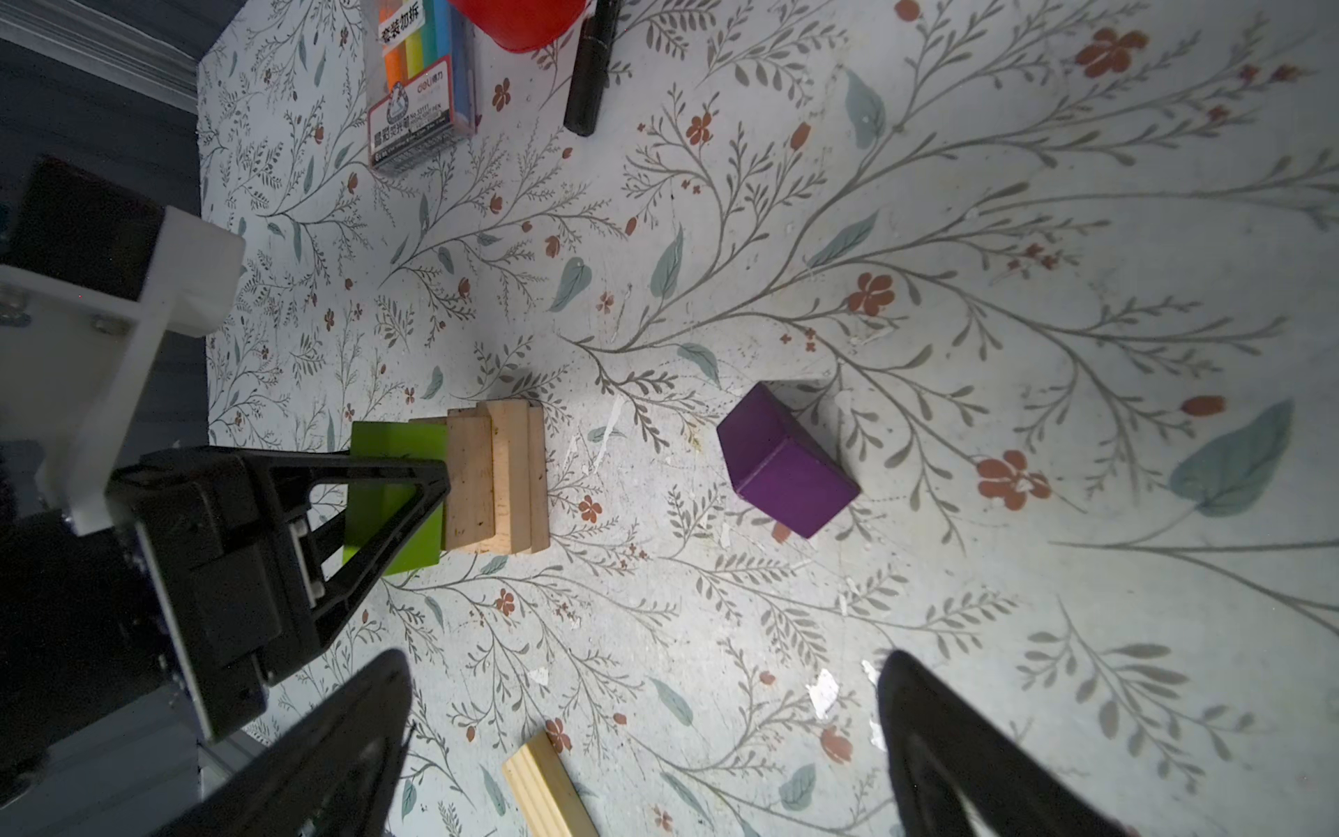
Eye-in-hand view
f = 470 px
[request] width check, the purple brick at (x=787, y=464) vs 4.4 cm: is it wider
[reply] no
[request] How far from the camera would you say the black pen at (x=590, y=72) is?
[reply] 23.3 cm
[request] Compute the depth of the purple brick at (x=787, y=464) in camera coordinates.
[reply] 17.1 cm
